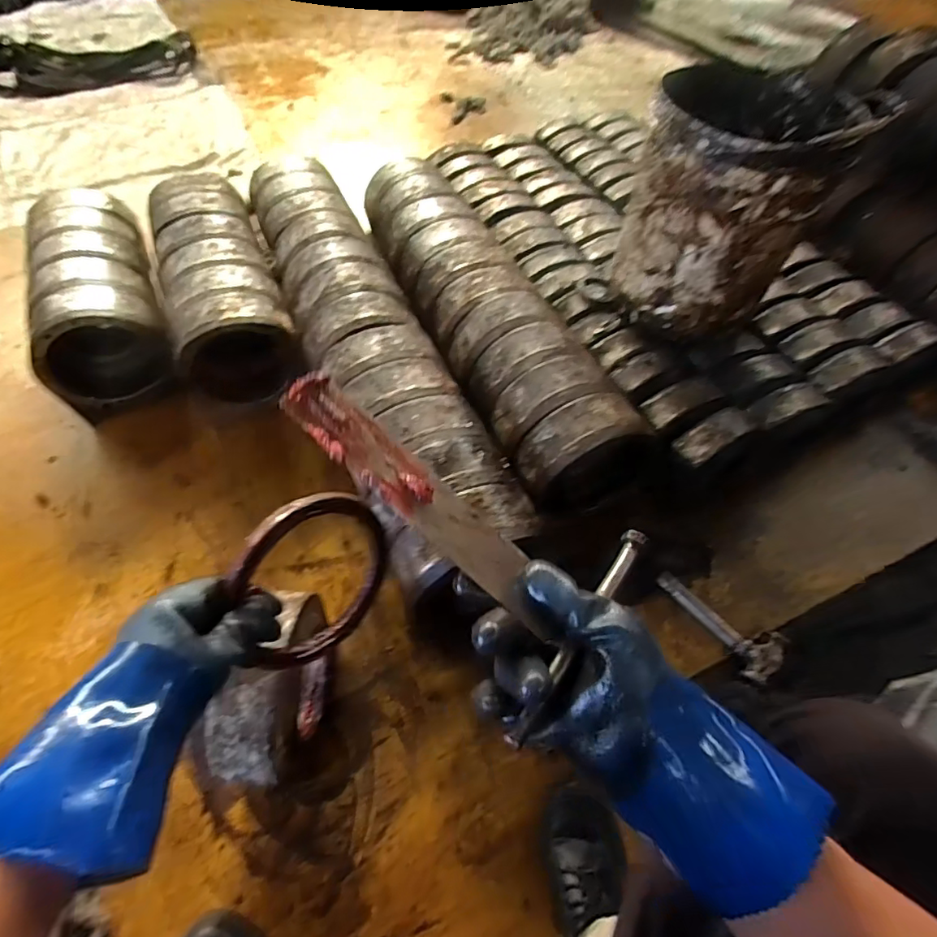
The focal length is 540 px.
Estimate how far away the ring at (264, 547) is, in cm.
45.9
